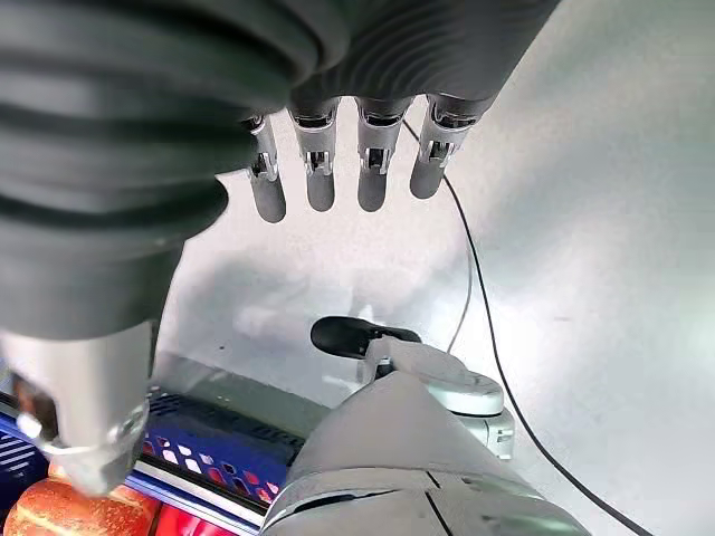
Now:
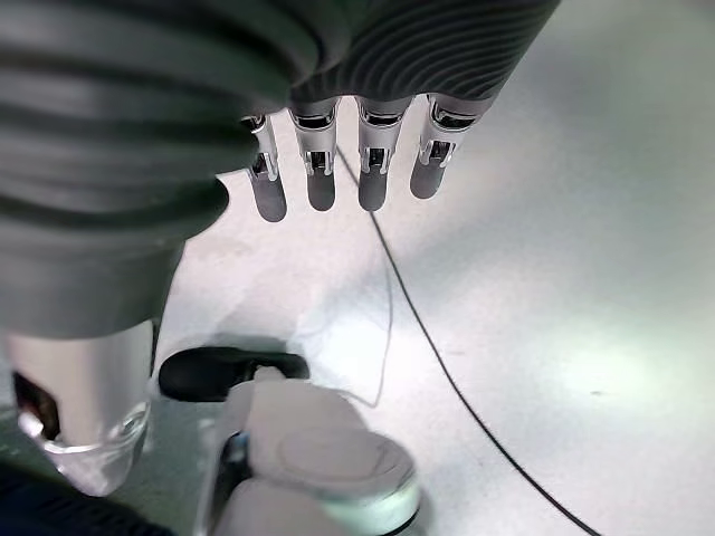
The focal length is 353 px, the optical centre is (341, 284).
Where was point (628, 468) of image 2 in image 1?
out of view
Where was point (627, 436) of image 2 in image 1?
out of view
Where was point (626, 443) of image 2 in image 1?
out of view
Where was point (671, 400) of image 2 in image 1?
out of view
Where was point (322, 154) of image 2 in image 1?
on the gripper
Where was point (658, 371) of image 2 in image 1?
out of view
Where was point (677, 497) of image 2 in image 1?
out of view
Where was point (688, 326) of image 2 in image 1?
out of view
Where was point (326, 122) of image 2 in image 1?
on the gripper
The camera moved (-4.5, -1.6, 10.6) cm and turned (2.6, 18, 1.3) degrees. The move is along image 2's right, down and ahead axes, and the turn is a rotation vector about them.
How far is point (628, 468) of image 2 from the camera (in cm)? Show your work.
In image 1: out of view, so can't triangulate
Estimated depth ≈ 62.0 cm
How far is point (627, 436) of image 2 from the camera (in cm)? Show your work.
In image 1: out of view, so can't triangulate
Estimated depth ≈ 62.4 cm
